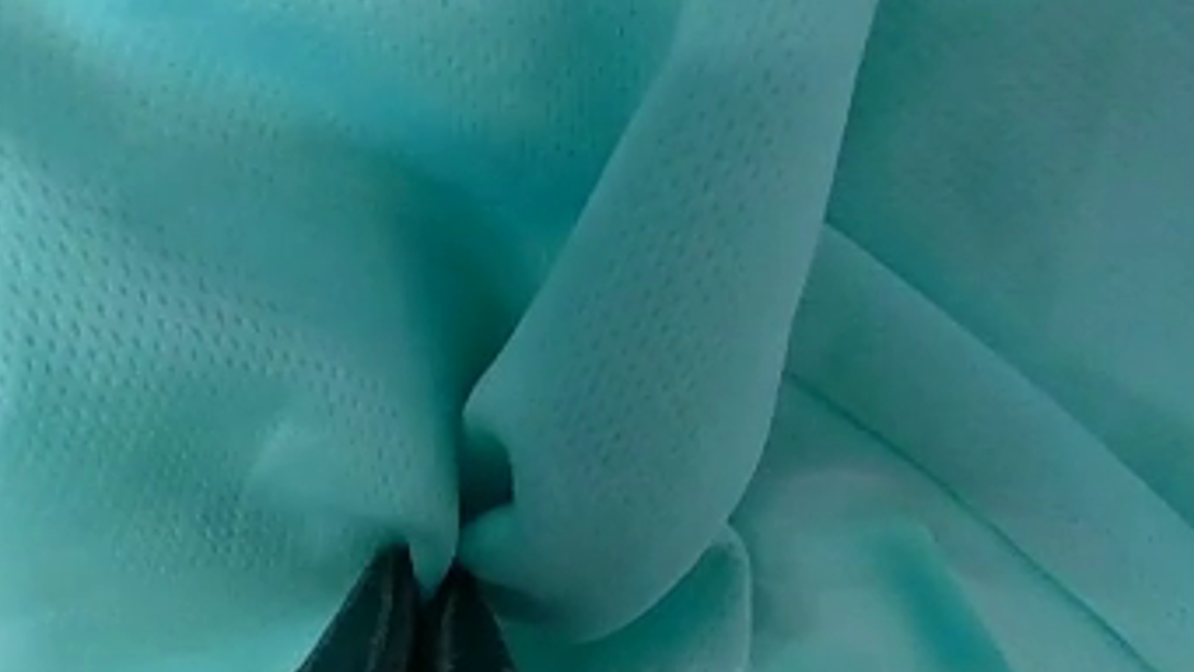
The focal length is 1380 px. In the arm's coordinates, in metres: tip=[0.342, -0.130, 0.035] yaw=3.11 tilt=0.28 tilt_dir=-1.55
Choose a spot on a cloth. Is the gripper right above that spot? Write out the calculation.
Cloth: at (859, 141)
Spot straight below the gripper: (437, 531)
Gap right in the image ≈ 0.043 m
Gap up in the image ≈ 0.046 m
Image right, in the arm's axes = (cos(yaw), sin(yaw)) = (cos(3.11), sin(3.11)) = (-1.000, 0.032)
Image up, in the arm's axes = (-sin(yaw), cos(yaw)) = (-0.032, -1.000)
Move = gap right · image right + gap up · image up = 0.043 · (-1.000, 0.032) + 0.046 · (-0.032, -1.000) = (-0.044, -0.045) m
Target = tip + move = (0.342, -0.130) + (-0.044, -0.045) = (0.298, -0.175) m
Distance to move = √((-0.044)² + (-0.045)²) = 0.063 m
Lined up (within 0.02 m)? 0.063 ≥ 0.02, so no
